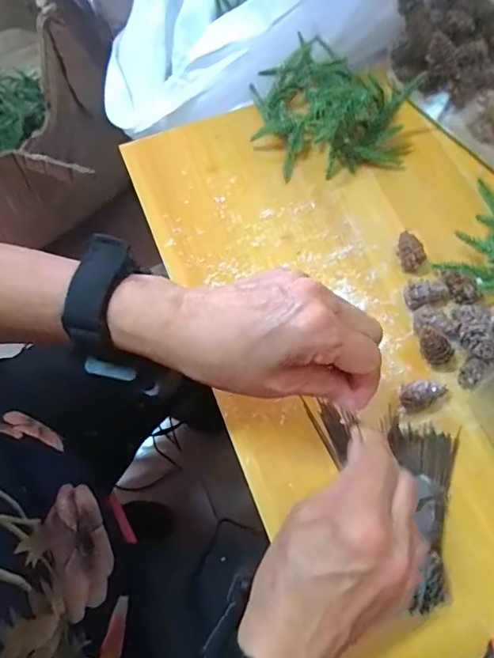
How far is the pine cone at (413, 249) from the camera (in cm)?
40.9
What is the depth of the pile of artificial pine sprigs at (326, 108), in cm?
45.0
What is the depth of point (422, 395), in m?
0.352
